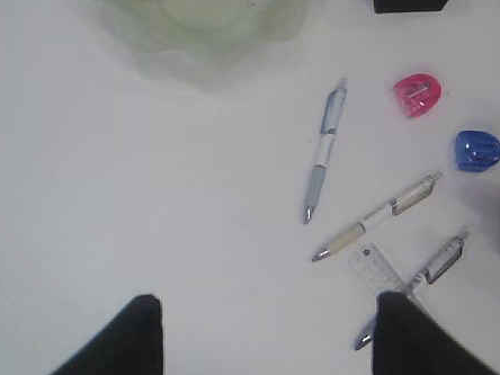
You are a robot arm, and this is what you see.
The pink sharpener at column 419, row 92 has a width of 39 millimetres.
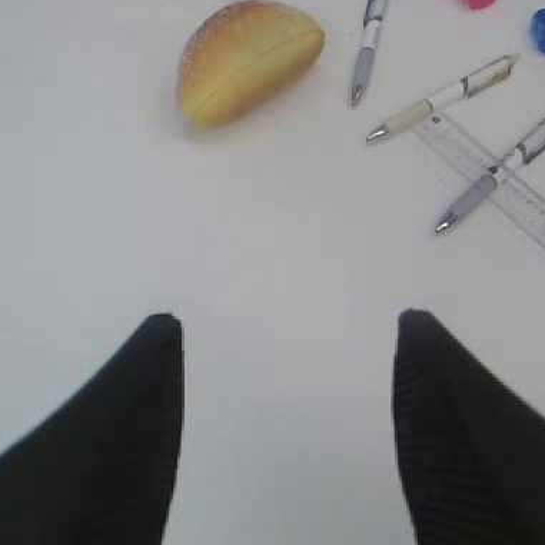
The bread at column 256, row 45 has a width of 65 millimetres.
